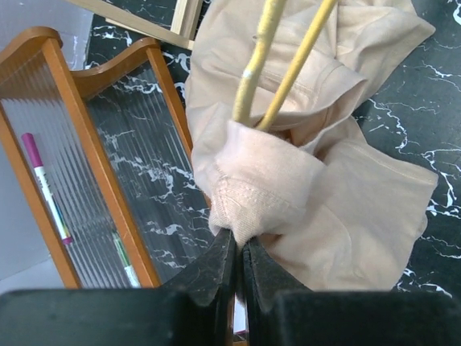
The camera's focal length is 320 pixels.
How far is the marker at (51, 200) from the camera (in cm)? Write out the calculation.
Real size ≈ 14.2 cm
Endpoints: (26, 134), (68, 243)
Apparent size = sqrt((68 - 26)^2 + (243 - 134)^2) = 117 px
Distance = focal length * real size / apparent size = 320 * 14.2 / 117 = 38.8 cm
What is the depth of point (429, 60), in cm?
34.8
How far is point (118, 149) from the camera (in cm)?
53.0
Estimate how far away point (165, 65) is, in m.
0.450
